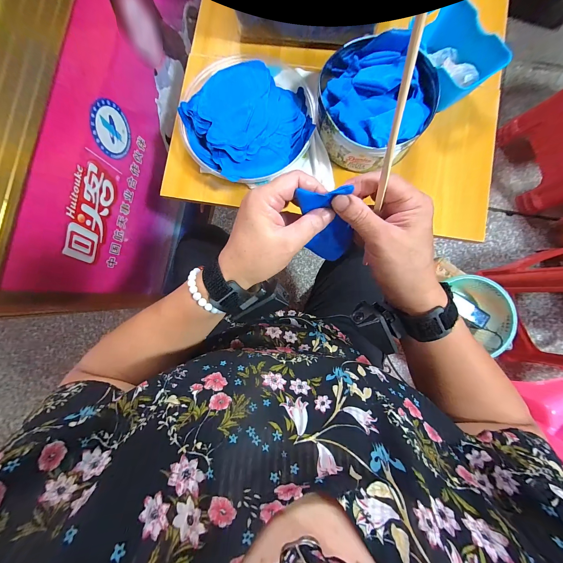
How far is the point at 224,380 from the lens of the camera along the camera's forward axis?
0.205m

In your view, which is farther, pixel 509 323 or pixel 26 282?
pixel 509 323

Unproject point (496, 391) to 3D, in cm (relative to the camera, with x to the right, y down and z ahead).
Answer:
(22.8, 11.6, 25.1)

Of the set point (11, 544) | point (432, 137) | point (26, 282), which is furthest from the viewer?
point (432, 137)

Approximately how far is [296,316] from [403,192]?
0.271 m

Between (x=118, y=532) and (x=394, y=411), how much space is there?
0.195 m

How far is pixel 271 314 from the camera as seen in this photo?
41.2cm

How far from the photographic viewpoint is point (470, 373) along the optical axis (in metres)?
0.248

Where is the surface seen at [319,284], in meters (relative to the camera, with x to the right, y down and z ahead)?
(0.086, 0.007, 0.541)

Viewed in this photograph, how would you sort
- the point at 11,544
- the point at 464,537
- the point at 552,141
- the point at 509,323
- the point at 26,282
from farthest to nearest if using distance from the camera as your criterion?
the point at 552,141
the point at 509,323
the point at 26,282
the point at 464,537
the point at 11,544

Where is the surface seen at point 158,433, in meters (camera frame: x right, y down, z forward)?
(-0.087, 0.107, 0.167)

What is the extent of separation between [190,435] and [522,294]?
46.75 inches

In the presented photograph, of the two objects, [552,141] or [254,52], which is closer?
[254,52]

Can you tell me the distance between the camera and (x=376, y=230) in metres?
0.203

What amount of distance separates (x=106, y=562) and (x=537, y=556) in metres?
0.241

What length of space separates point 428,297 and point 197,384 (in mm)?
221

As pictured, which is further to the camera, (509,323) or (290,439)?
(509,323)

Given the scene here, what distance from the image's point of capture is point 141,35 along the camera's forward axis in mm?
437

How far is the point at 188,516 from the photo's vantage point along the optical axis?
0.425 ft

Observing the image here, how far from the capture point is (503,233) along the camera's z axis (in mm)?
878

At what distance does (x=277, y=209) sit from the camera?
22.1 centimetres

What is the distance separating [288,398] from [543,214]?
1.262 meters

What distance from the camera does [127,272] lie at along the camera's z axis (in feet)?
1.738
